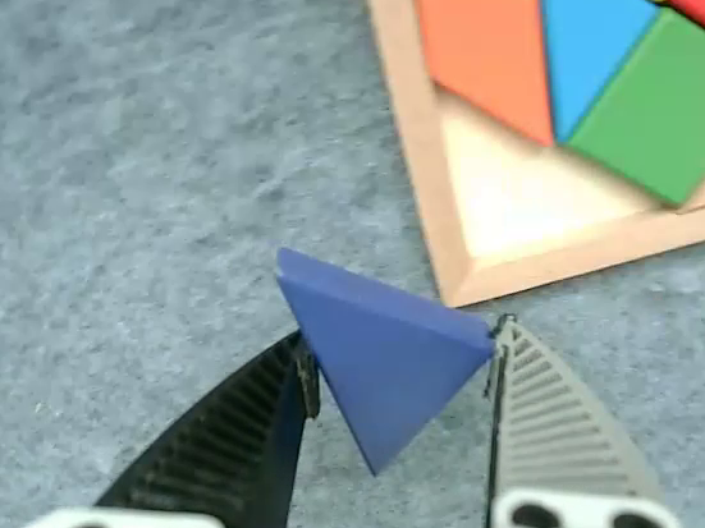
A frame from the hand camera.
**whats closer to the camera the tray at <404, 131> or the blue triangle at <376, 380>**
The blue triangle

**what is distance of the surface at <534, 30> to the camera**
12.9cm

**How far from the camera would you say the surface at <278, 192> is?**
15.7cm

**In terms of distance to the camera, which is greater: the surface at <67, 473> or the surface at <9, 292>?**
The surface at <67, 473>

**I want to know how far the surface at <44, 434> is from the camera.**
19.3cm

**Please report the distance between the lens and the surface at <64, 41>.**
14.3cm

